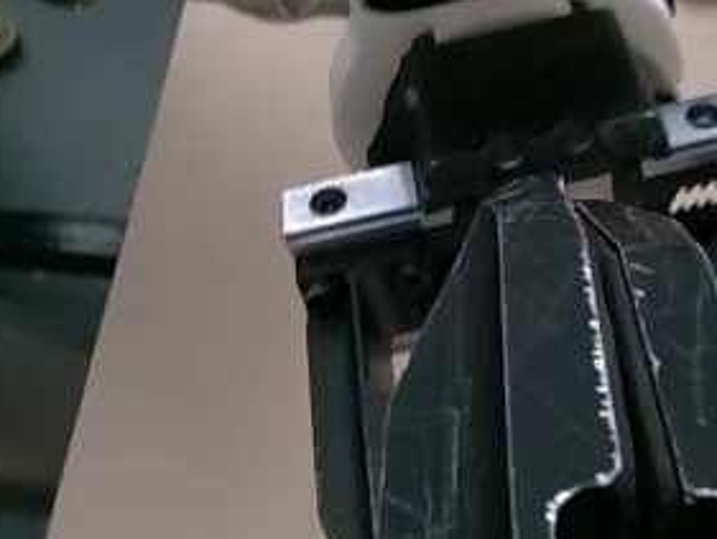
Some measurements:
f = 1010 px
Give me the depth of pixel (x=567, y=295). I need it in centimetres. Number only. 7.1
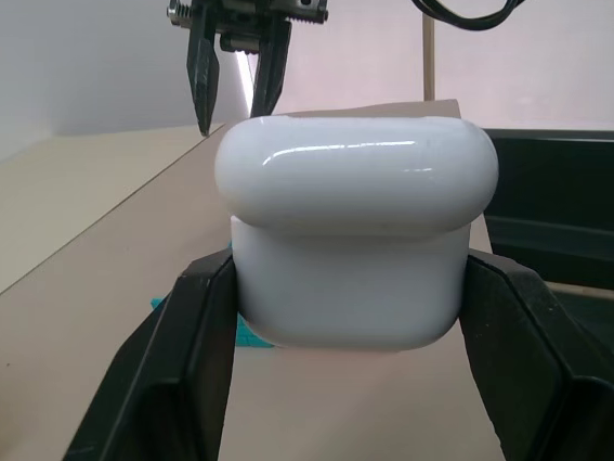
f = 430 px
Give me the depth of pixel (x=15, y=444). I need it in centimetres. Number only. 20.4
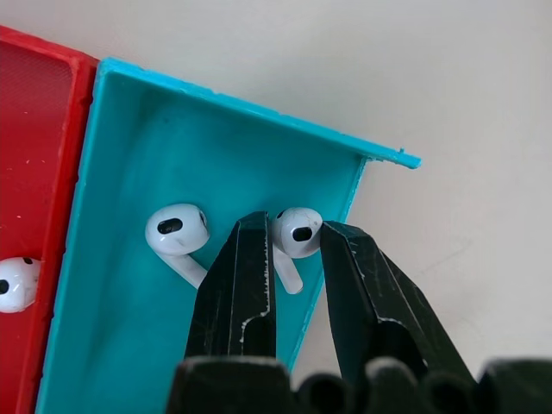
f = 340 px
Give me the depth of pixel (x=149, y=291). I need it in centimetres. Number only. 10.9
